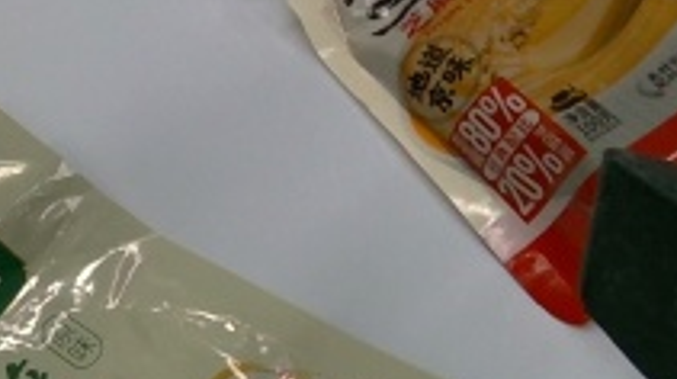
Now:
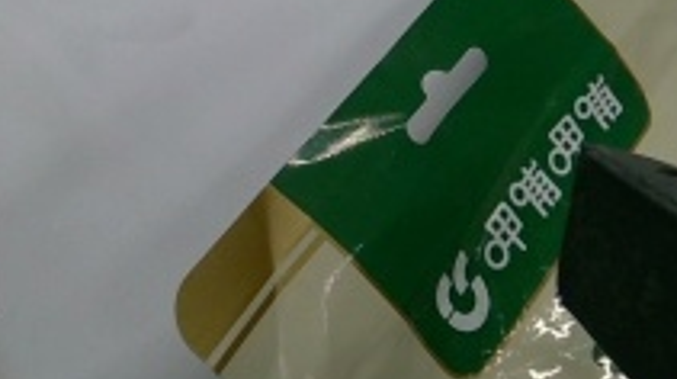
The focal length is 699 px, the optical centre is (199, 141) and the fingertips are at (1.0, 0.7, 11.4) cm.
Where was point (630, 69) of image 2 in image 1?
[8, 246]
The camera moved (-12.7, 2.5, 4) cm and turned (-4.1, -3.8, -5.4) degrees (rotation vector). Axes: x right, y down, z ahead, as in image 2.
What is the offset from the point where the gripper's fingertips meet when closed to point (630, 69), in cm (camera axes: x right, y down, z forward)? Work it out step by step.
Same point in image 1: (8, 246)
Lens distortion: small
Corrected for the turn = (8, 246) rotated by (4.1, 3.8, 5.4) degrees = (52, 178)
Parallax in x = 52 − 630 = -578 px
Pixels from centre = 52 − 199 = -147 px
Depth = (focal length × move right − pixels from centre × move ahead) / parallax = (699 × (-12.7) − (-147) × 4) / (-578) = (-8877.3 − (-588)) / (-578) = -8289.3 / (-578) = 14.3 cm
Right of the camera = (x − centre x) × depth / focal length = (630 − 199) × 14.3 / 699 = 8.8 cm
Down from the camera = (y − centre y) × depth / focal length = (69 − 141) × 14.3 / 699 = -1.5 cm
Offset = (right, down, depth) − fingertips = (8.8, -1.5, 14.3) − (1.0, 0.7, 11.4) = (7.8, -2.2, 2.9) cm
Between the fingers? no
